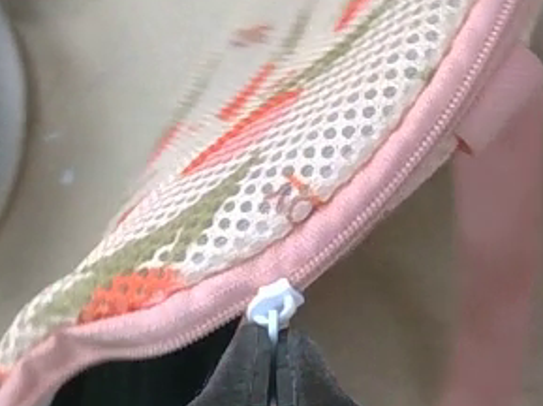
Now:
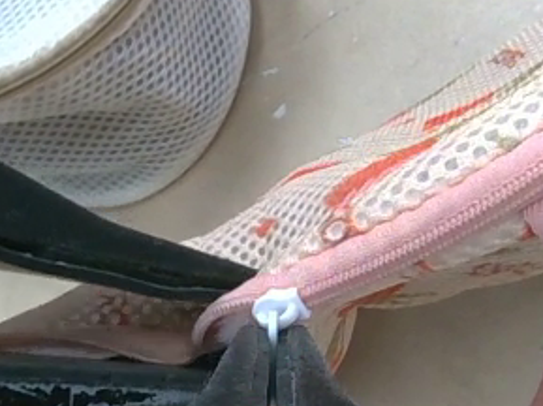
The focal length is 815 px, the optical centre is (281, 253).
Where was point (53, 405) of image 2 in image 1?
moved
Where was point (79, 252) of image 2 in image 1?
moved
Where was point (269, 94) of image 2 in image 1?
[55, 160]
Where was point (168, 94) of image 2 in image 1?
out of view
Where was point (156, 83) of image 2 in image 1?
out of view
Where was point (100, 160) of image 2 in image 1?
out of view
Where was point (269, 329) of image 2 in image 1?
on the gripper
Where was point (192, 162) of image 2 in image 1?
out of view
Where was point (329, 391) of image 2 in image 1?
on the gripper
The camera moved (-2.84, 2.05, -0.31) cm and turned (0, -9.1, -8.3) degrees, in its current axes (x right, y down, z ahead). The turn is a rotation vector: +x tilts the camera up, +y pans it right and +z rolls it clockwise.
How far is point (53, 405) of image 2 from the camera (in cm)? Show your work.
Same point in image 1: it moved, so can't triangulate
Depth ≈ 13.4 cm
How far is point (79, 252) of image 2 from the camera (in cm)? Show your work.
Same point in image 1: it moved, so can't triangulate
Depth ≈ 13.7 cm
